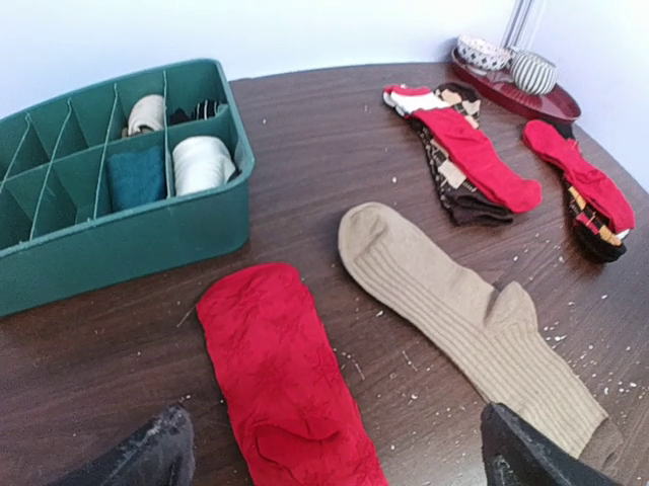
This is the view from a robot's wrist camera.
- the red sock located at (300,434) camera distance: 19.0 cm
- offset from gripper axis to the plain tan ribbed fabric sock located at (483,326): right 11.8 cm / down 7.5 cm
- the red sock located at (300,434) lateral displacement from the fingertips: left 2.3 cm
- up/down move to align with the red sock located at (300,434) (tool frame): down 9.6 cm
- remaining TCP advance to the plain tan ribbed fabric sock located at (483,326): 14.5 cm
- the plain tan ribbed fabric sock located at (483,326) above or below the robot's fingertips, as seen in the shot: above
